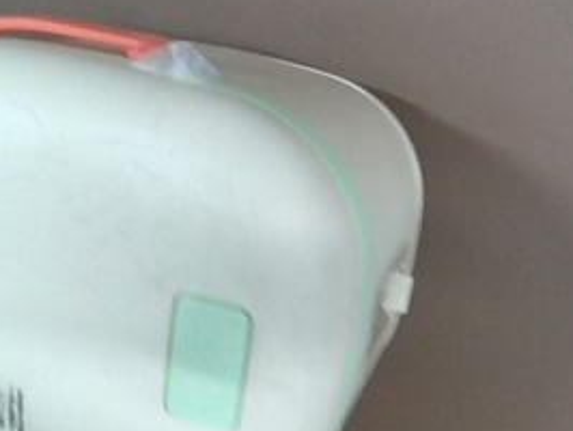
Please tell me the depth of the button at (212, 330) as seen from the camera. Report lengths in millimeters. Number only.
263
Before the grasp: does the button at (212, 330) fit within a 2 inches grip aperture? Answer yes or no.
Yes
